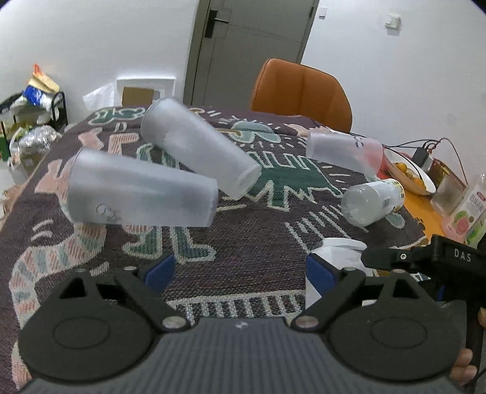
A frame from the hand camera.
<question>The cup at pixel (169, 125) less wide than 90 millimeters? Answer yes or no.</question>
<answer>yes</answer>
